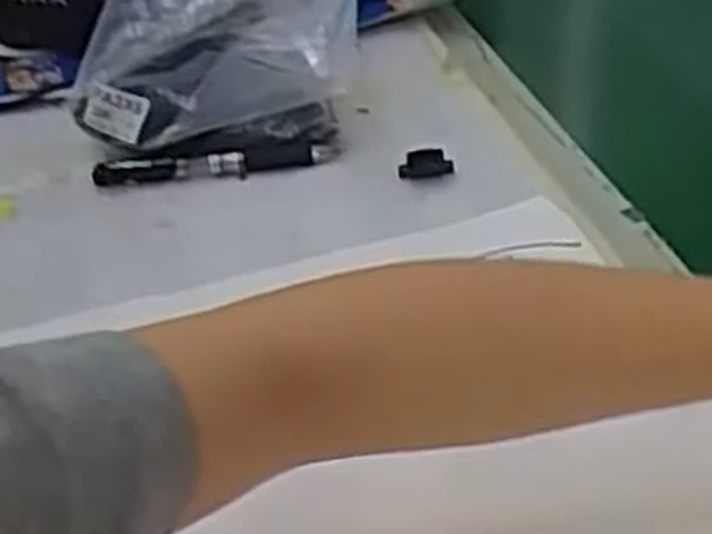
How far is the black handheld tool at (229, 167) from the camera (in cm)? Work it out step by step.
Edges: (91, 180), (339, 151)
Physical size across the line of sight ≈ 14.0 cm
Size in pixels = √((339 - 91)² + (180 - 151)²) = 250 px
Focal length ≈ 1120 px
Distance from the camera = focal length × physical size / size in pixels = 1120 × 14.0 / 250 = 62.7 cm
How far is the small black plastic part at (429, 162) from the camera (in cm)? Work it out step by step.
Edges: (398, 169), (453, 163)
Physical size across the line of sight ≈ 3.0 cm
Size in pixels = √((453 - 398)² + (169 - 163)²) = 55 px
Distance from the camera = focal length × physical size / size in pixels = 1120 × 3.0 / 55 = 61.1 cm
